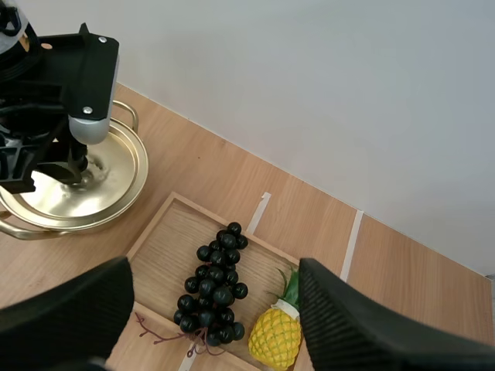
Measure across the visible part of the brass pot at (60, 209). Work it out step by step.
Physical size ≈ 18.0 cm
Opposite edges: (13, 236), (140, 140)
Apparent size = sqrt((140 - 13)^2 + (236 - 140)^2) = 159 px
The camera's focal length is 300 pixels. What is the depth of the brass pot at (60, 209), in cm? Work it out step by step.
Depth = focal length * physical size / apparent size = 300 * 18.0 / 159 = 34.0 cm
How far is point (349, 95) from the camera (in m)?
0.373
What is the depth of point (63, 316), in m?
0.075
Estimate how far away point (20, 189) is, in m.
0.253
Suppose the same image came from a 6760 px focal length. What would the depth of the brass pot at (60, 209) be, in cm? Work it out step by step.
Depth = focal length * physical size / apparent size = 6760 * 18.0 / 159 = 765.3 cm
